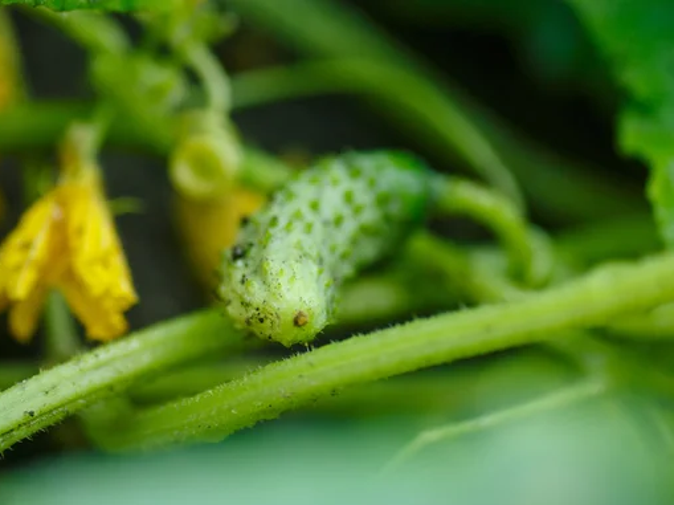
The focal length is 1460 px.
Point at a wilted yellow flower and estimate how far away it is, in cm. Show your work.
Location: (61, 261)
Endpoints: (15, 337), (99, 174)
Size in pixels = √((99 − 15)² + (337 − 174)²) = 183 px
Real size ≈ 4.0 cm
Distance from the camera = focal length × real size / size in pixels = 1460 × 4.0 / 183 = 31.9 cm
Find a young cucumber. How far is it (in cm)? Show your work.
Location: (321, 239)
Endpoints: (233, 318), (416, 159)
Size in pixels = √((416 − 233)² + (318 − 159)²) = 242 px
Real size ≈ 5.0 cm
Distance from the camera = focal length × real size / size in pixels = 1460 × 5.0 / 242 = 30.2 cm
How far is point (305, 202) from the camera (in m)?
0.307
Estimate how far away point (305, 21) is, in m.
0.437
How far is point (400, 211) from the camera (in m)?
0.327
